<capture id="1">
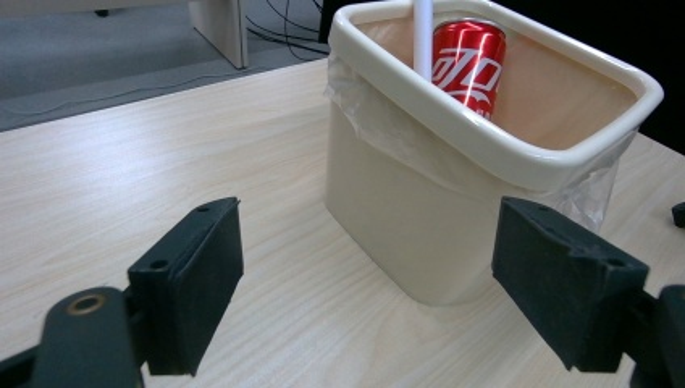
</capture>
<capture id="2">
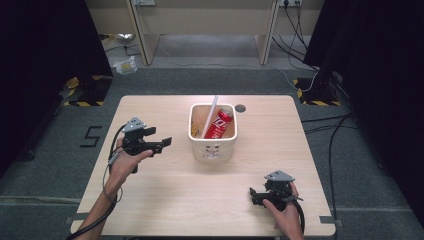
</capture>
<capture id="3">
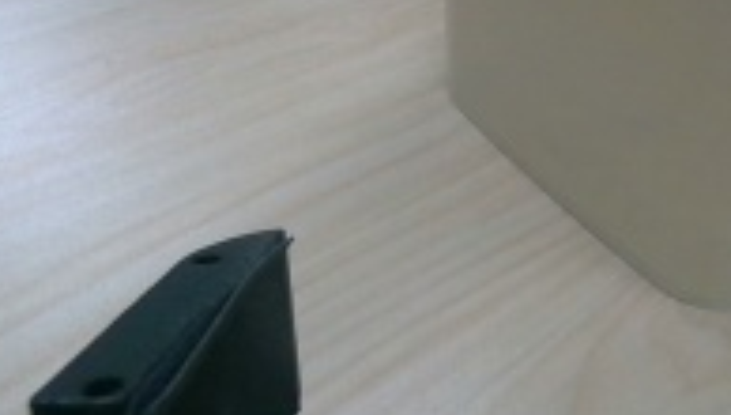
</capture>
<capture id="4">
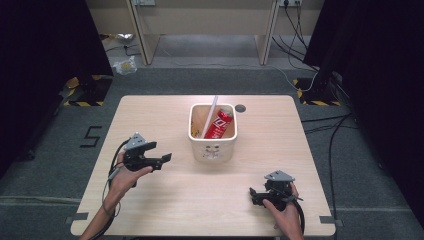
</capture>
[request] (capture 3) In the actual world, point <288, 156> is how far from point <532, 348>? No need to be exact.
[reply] 10 centimeters
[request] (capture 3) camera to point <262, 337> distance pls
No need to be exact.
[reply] 9 centimeters
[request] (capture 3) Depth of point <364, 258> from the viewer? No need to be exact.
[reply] 24 centimeters
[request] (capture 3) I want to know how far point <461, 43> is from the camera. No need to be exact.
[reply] 26 centimeters
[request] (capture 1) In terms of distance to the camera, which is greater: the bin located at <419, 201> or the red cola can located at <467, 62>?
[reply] The red cola can
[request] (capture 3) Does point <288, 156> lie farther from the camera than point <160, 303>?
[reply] Yes
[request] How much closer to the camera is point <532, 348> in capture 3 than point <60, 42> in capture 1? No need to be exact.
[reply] 140 centimeters
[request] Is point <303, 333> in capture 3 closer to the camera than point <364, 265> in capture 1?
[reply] Yes
